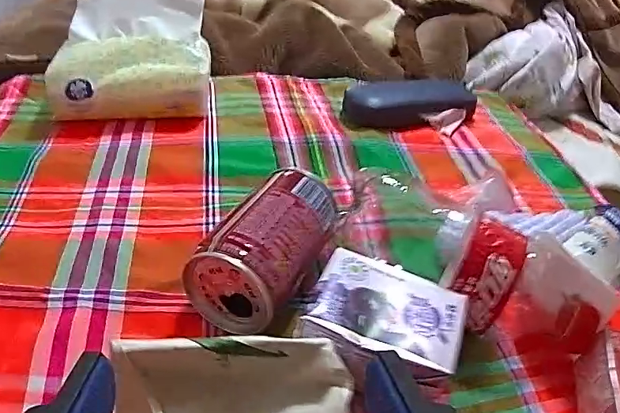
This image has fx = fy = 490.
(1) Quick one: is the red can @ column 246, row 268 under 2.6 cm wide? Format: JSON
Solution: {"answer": false}
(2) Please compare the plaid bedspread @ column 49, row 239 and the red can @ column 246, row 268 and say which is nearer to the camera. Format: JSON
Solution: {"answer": "red can"}
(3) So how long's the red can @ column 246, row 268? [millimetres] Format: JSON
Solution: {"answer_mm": 92}
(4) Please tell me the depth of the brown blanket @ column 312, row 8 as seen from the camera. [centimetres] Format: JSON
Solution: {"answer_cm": 60.5}
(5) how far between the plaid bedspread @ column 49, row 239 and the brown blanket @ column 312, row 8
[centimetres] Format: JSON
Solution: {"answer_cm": 49.9}
